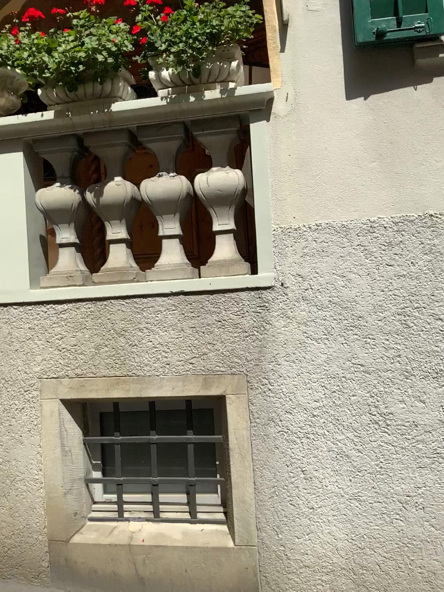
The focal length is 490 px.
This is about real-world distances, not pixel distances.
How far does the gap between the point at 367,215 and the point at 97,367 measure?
148cm

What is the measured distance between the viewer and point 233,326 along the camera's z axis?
2336mm

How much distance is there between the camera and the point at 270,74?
7.65ft

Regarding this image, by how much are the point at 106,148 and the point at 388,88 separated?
53.9 inches

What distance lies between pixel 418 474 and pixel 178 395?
3.73ft

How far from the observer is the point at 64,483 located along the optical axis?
96.8 inches

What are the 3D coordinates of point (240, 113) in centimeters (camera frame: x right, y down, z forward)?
(8, -85, 233)

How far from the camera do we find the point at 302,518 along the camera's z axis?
2256mm

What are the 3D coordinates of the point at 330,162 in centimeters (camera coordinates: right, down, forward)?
(50, -61, 227)

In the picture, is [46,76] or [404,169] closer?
[404,169]

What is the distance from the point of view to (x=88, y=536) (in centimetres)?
244

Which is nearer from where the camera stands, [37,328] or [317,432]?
[317,432]

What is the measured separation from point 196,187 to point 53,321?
3.22 feet

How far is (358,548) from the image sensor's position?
2207 millimetres

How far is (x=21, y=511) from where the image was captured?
2.47 meters

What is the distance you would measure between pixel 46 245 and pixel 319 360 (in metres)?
1.50

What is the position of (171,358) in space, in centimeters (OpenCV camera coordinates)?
(-25, 31, 238)

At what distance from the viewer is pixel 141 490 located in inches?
102

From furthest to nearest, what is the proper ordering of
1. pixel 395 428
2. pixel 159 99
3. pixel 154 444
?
pixel 154 444
pixel 159 99
pixel 395 428

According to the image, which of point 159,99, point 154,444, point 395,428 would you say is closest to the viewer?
point 395,428

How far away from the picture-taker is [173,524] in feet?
8.01

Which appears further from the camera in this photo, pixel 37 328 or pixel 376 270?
pixel 37 328

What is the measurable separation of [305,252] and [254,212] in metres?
0.31
